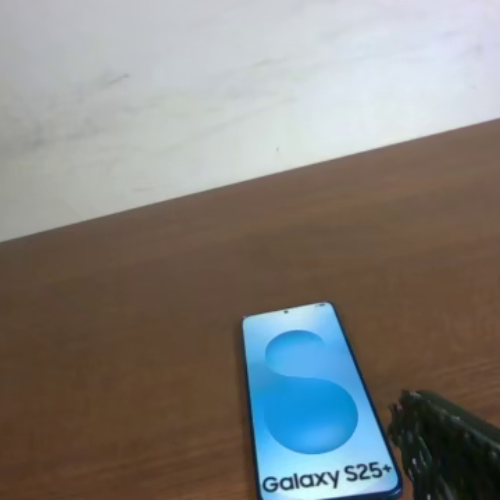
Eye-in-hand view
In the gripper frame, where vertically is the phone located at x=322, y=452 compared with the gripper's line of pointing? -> down by 5.5 inches
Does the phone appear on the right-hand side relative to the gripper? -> yes
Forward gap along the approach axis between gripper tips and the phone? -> ~4.2 inches
